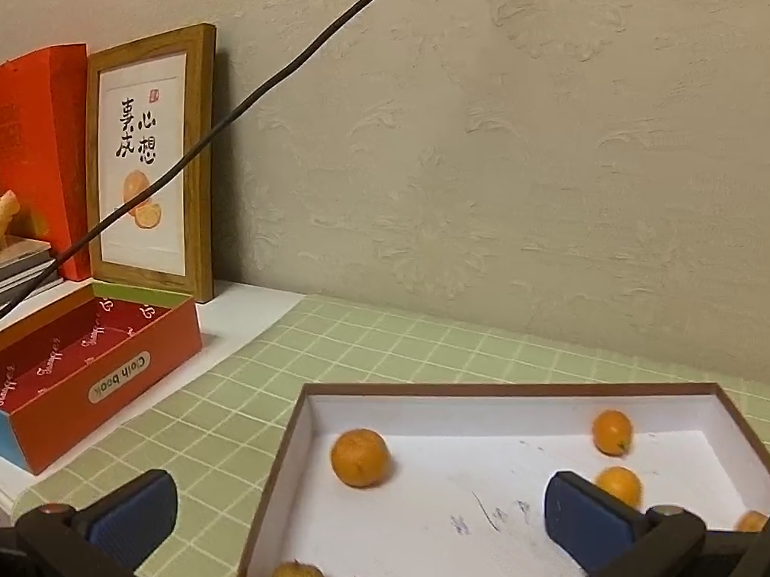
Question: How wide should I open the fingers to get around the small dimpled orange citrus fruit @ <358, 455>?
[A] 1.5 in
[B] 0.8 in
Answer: [A] 1.5 in

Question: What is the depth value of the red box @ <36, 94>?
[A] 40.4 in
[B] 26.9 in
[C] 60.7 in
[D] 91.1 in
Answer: [B] 26.9 in

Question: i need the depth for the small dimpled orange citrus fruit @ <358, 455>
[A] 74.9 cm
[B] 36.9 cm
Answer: [B] 36.9 cm

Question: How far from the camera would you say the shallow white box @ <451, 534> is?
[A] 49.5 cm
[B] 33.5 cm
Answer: [B] 33.5 cm

